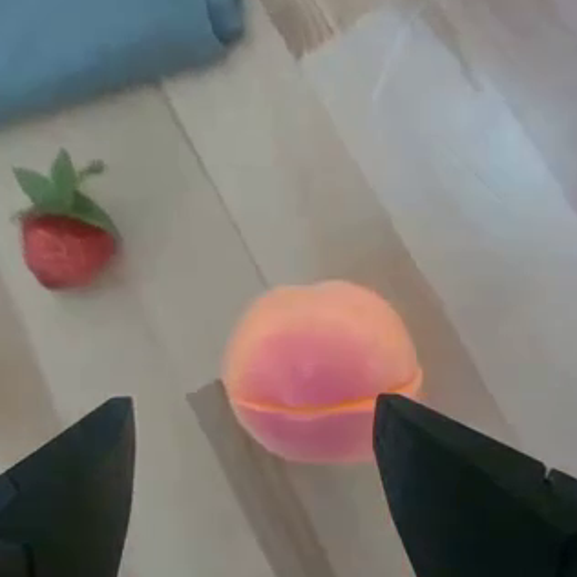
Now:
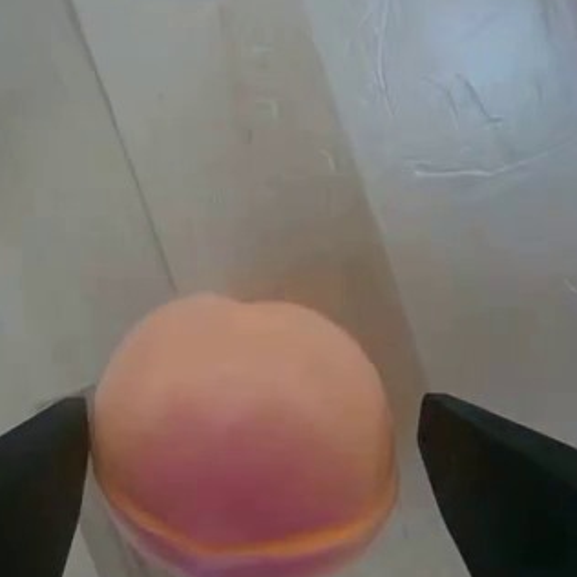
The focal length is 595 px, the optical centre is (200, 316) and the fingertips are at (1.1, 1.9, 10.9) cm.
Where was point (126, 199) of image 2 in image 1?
[235, 245]
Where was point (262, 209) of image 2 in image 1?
[323, 235]
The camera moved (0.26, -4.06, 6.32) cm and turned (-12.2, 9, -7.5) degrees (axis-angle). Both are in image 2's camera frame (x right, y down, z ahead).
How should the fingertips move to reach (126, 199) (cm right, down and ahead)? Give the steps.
Match in image 1: (235, 245)
Lens distortion: small
Corrected for the turn = (235, 245) rotated by (12.2, -9, 7.5) degrees = (159, 110)
Disparity in y = 110 − 199 = -89 px
Pixels from centre = 110 − 316 = -206 px
Depth = (focal length × move down − pixels from centre × move ahead) / disparity = (595 × (-4.06) − (-206) × 6.32) / (-89) = (-2415.7 − (-1301.92)) / (-89) = -1113.78 / (-89) = 12.5 cm
Right of the camera = (x − centre x) × depth / focal length = (126 − 200) × 12.5 / 595 = -1.6 cm
Down from the camera = (y − centre y) × depth / focal length = (199 − 316) × 12.5 / 595 = -2.5 cm
From the fingertips = (right, down, depth) − fingertips = (-1.6, -2.5, 12.5) − (1.1, 1.9, 10.9) = (-2.7, -4.4, 1.6) cm
Would closing now pinch that exact spot? no
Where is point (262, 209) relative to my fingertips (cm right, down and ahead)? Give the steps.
Match in image 1: (323, 235)
Lens distortion: small
Corrected for the turn = (323, 235) rotated by (12.2, -9, 7.5) degrees = (250, 115)
Disparity in y = 115 − 209 = -94 px
Pixels from centre = 115 − 316 = -201 px
Depth = (focal length × move down − pixels from centre × move ahead) / disparity = (595 × (-4.06) − (-201) × 6.32) / (-94) = (-2415.7 − (-1270.32)) / (-94) = -1145.38 / (-94) = 12.2 cm
Right of the camera = (x − centre x) × depth / focal length = (262 − 200) × 12.2 / 595 = 1.3 cm
Down from the camera = (y − centre y) × depth / focal length = (209 − 316) × 12.2 / 595 = -2.2 cm
From the fingertips = (right, down, depth) − fingertips = (1.3, -2.2, 12.2) − (1.1, 1.9, 10.9) = (0.2, -4.1, 1.3) cm
Would closing now pinch that exact spot? no
